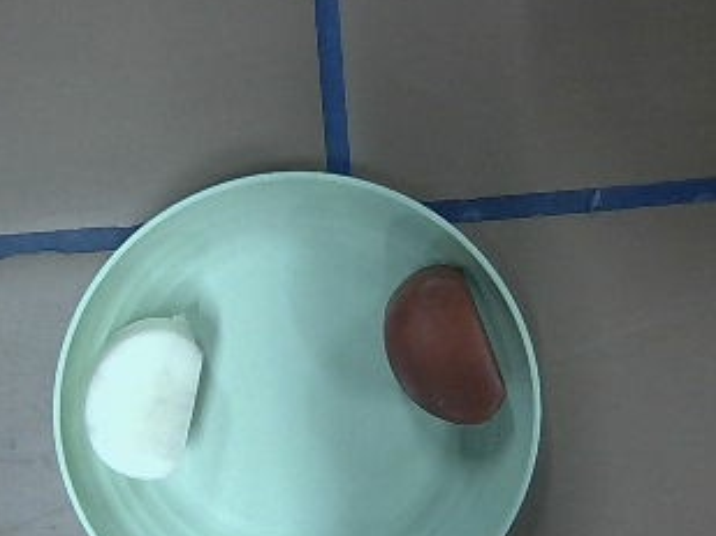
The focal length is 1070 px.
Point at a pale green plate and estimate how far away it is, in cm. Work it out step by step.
Pixel: (320, 511)
Edges: (54, 411), (538, 411)
Span in pixels = 538 - 54 = 484 px
Physical span ~ 19.9 cm
Depth = focal length * physical span / span in pixels = 1070 * 19.9 / 484 = 44.0 cm
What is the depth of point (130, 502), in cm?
46.0
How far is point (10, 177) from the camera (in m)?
0.46
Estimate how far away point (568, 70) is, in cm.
45.2
